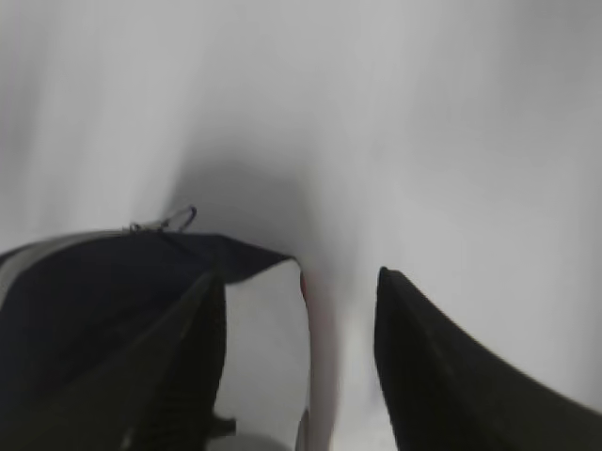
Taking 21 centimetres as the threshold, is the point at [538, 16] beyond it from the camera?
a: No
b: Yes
b
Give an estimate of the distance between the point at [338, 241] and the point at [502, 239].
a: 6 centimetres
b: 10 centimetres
b
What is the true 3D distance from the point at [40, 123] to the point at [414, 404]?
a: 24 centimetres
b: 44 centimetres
b
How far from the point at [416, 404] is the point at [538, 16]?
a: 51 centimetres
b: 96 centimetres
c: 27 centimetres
c
